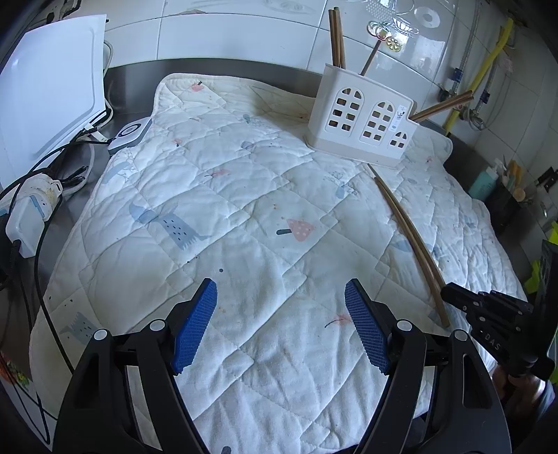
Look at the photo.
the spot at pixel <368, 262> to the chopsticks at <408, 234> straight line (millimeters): 87
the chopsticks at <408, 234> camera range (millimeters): 234
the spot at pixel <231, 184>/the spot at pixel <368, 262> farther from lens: spot at pixel <231, 184>
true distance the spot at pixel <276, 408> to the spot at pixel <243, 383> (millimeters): 27
